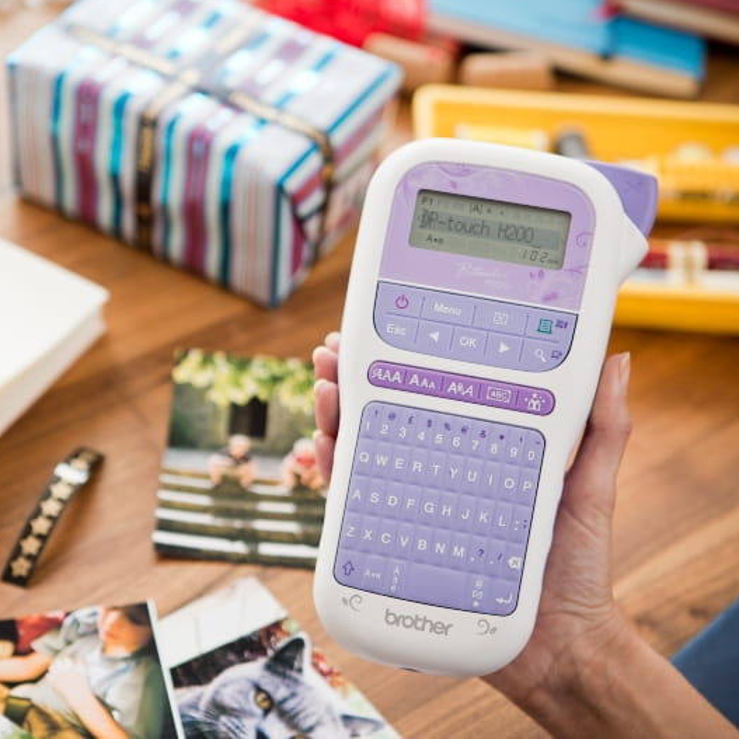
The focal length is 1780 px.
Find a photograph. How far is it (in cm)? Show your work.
Pixel: (240, 462)
Endpoints: (234, 355), (246, 560)
Span in the image = sqrt((246 - 234)**2 + (560 - 355)**2) = 205 px
Real span ~ 9.2 cm
Distance = focal length * real span / span in the image = 1780 * 9.2 / 205 = 79.9 cm
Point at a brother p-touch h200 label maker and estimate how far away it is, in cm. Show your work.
Pixel: (466, 391)
Endpoints: (403, 665), (520, 152)
Span in the image = sqrt((520 - 403)**2 + (665 - 152)**2) = 526 px
Real span ~ 20.6 cm
Distance = focal length * real span / span in the image = 1780 * 20.6 / 526 = 69.7 cm
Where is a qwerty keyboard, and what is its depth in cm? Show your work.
Pixel: (439, 508)
Endpoints: (434, 603), (445, 415)
Span in the image = sqrt((445 - 434)**2 + (603 - 415)**2) = 188 px
Real span ~ 7.3 cm
Distance = focal length * real span / span in the image = 1780 * 7.3 / 188 = 69.1 cm
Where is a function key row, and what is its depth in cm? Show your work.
Pixel: (473, 328)
Endpoints: (375, 312), (570, 344)
Span in the image = sqrt((570 - 375)**2 + (344 - 312)**2) = 198 px
Real span ~ 7.8 cm
Distance = focal length * real span / span in the image = 1780 * 7.8 / 198 = 70.1 cm
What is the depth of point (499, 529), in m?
0.69
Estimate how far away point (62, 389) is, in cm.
83.0
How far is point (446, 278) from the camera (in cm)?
70.2
